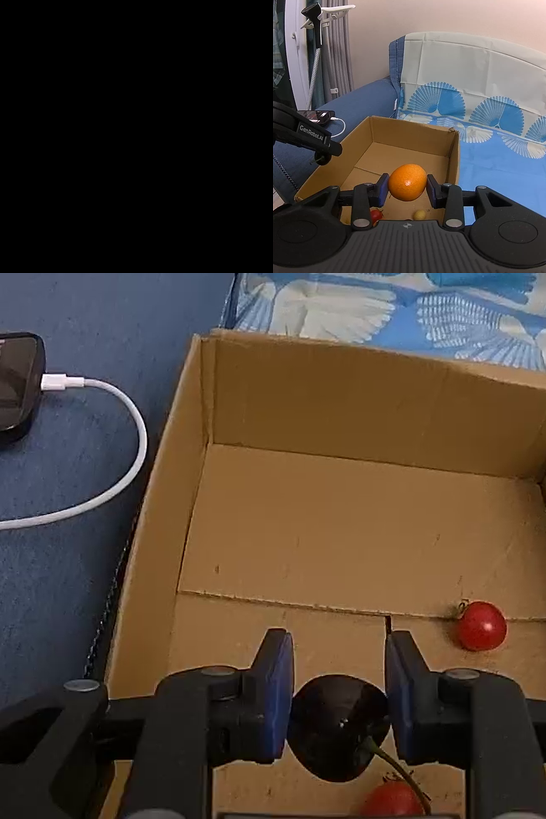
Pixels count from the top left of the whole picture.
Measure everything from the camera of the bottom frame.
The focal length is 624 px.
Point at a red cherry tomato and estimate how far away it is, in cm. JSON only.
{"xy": [481, 626], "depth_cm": 37.2}
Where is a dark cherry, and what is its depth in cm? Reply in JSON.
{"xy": [338, 727], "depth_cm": 13.0}
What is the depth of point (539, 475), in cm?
48.3
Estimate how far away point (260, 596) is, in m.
0.386
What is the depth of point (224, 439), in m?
0.458
